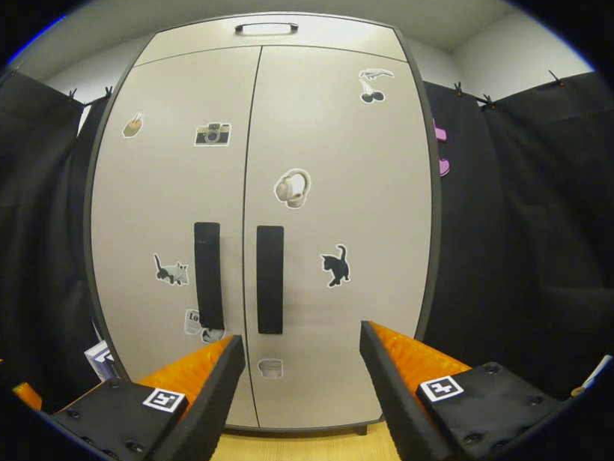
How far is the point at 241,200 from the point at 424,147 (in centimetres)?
28.2

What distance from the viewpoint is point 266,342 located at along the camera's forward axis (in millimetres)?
307

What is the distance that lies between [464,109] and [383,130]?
0.968 m

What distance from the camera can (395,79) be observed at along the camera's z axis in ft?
1.002

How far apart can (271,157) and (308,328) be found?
0.268m

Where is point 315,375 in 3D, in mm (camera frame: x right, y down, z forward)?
(17, 264, 319)

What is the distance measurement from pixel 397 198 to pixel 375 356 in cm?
25.4

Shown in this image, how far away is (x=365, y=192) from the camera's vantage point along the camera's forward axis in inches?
12.14

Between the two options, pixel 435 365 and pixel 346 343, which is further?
pixel 346 343

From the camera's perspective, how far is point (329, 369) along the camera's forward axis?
0.320 m

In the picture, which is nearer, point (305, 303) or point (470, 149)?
point (305, 303)

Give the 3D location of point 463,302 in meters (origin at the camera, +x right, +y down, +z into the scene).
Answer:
(0.675, 0.343, 0.823)

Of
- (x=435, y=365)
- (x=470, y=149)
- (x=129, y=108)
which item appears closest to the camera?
(x=435, y=365)

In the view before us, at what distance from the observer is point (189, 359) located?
0.102m

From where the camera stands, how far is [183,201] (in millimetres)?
286

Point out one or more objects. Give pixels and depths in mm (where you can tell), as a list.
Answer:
- light wooden tabletop [308, 459]
- black cat sticker [336, 264]: 309 mm

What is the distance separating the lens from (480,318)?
825 millimetres

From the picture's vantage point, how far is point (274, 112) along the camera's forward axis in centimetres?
29.3
